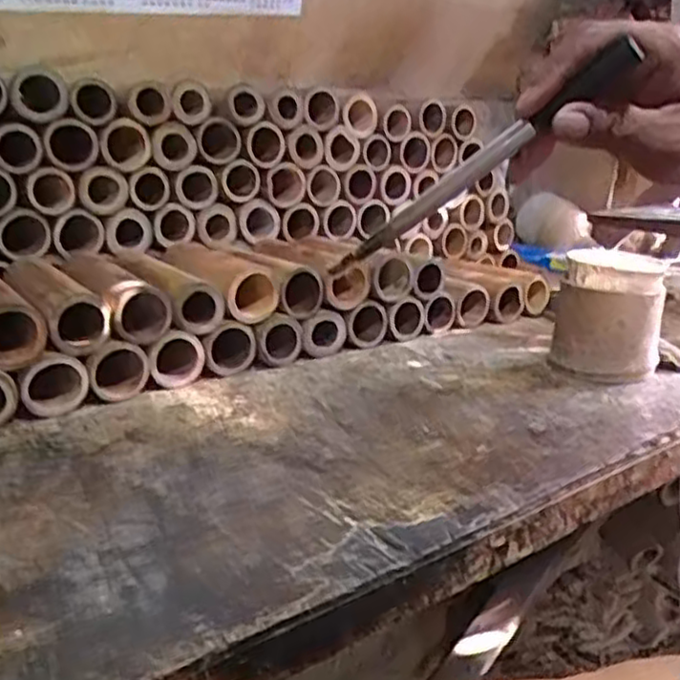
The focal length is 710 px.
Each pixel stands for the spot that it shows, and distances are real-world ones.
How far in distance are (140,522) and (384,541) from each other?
15.9 cm

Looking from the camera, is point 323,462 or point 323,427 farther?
point 323,427

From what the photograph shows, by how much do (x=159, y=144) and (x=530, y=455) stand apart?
52.0 centimetres

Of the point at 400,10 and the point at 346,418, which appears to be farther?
the point at 400,10

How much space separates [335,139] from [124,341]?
0.436 metres

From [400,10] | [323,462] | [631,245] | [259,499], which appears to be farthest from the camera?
[631,245]

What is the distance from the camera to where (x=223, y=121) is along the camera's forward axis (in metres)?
0.827

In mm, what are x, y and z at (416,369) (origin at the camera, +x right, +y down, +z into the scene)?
(81, 31, 741)

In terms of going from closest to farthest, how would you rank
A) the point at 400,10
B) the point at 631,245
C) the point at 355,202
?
the point at 355,202 → the point at 400,10 → the point at 631,245

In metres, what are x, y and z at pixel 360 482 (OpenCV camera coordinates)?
(0.015, 0.105, 0.518)

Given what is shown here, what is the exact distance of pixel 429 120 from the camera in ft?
3.306

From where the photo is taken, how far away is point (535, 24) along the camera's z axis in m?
1.271

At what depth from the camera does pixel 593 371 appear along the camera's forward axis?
28.06 inches

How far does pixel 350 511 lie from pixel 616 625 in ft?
2.267

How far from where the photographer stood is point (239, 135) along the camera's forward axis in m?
0.847

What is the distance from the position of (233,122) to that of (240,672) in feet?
2.087

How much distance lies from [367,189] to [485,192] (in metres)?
0.234

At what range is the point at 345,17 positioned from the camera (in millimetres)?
1104

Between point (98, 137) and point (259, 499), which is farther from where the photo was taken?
point (98, 137)

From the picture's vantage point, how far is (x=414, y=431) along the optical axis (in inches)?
23.51

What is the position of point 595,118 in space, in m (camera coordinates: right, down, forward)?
(0.124, -0.108, 0.344)

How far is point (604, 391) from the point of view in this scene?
0.684m

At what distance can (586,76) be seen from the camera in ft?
1.110
